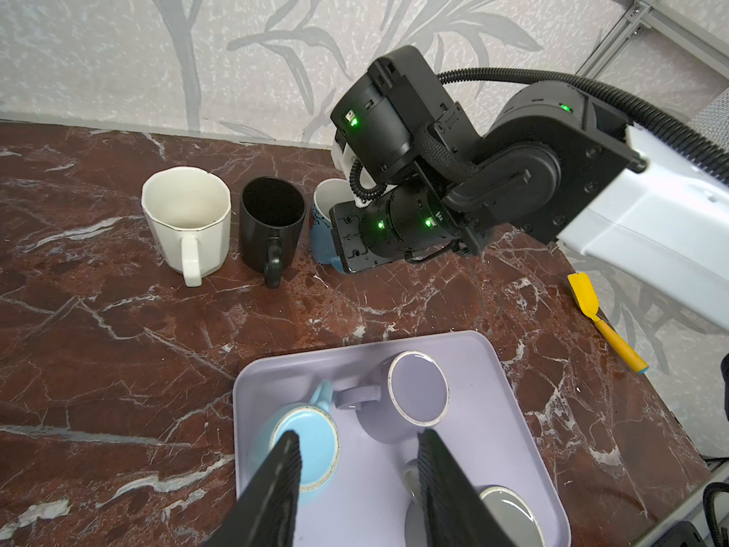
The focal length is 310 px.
Prompt: Side of the handle located at (189, 242) with respect to the end effector: left or right? Tell me briefly.
Response: Confirmed: left.

Prompt: Side of the teal mug located at (305, 418) with respect to the end effector: left or right? Tell me briefly.
Response: Confirmed: left.

Prompt: Need the vertical delta between the gripper's pointing axis and the lilac tray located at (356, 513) in gripper coordinates. In m, please. Tell me briefly.
Response: Shift 0.271 meters down to line up.

